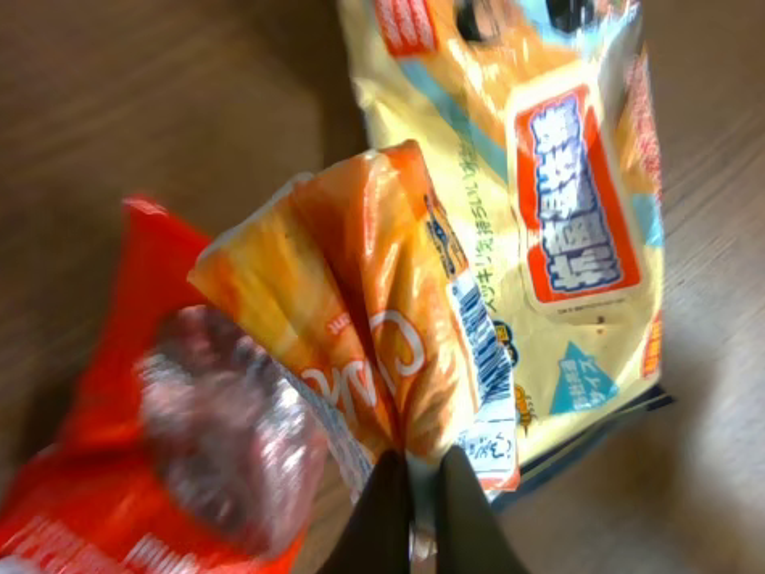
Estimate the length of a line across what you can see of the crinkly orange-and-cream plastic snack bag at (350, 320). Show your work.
Physical size ≈ 5.3 cm
Endpoints: (290, 182), (409, 456)
Size in pixels = √((409 - 290)² + (456 - 182)²) = 299 px
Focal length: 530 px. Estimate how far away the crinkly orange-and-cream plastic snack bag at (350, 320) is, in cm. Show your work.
Distance = focal length × physical size / size in pixels = 530 × 5.3 / 299 = 9.4 cm
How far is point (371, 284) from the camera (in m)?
0.089
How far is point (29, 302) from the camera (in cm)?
18.6
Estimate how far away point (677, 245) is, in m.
0.277
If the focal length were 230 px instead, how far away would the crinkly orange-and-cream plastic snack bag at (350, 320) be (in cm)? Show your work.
Distance = focal length × physical size / size in pixels = 230 × 5.3 / 299 = 4.1 cm
